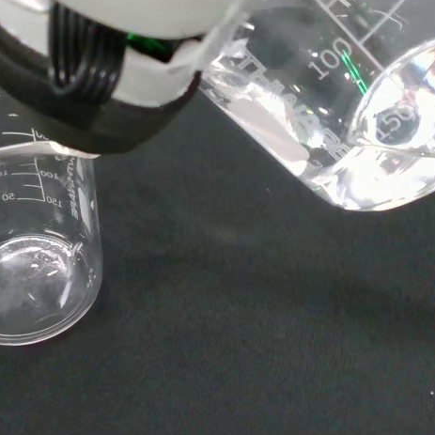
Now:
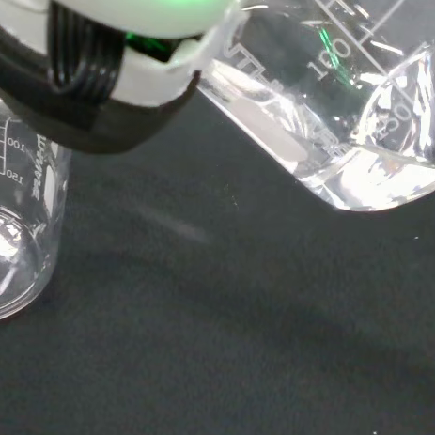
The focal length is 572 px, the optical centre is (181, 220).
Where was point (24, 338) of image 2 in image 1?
[84, 347]
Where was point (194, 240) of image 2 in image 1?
[230, 231]
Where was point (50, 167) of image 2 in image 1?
[80, 189]
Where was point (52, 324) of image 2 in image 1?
[107, 330]
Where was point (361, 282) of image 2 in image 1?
[403, 246]
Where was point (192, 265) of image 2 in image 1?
[231, 256]
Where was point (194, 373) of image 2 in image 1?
[245, 358]
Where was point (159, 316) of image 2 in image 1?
[205, 309]
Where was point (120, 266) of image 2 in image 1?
[164, 267]
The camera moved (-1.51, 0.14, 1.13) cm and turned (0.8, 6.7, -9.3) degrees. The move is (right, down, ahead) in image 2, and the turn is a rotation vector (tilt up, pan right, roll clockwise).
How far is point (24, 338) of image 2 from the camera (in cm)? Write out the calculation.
Same point in image 1: (84, 347)
Lens distortion: small
With the camera's turn undone = (84, 347) rotated by (-0.8, -6.7, 9.3) degrees = (-7, 336)
Disparity in x = -7 - 24 = -31 px
Pixels from centre = -7 - 181 = -188 px
Depth = (focal length * move right - pixels from centre * move ahead) / disparity = (572 * (-1.51) - (-188) * 1.13) / (-31) = (-863.72 - (-212.44)) / (-31) = -651.28 / (-31) = 21.0 cm
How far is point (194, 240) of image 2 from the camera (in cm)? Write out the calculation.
Same point in image 1: (230, 231)
Lens distortion: small
With the camera's turn undone = (230, 231) rotated by (-0.8, -6.7, 9.3) degrees = (160, 241)
Disparity in x = 160 - 194 = -34 px
Pixels from centre = 160 - 181 = -21 px
Depth = (focal length * move right - pixels from centre * move ahead) / disparity = (572 * (-1.51) - (-21) * 1.13) / (-34) = (-863.72 - (-23.73)) / (-34) = -839.99 / (-34) = 24.7 cm
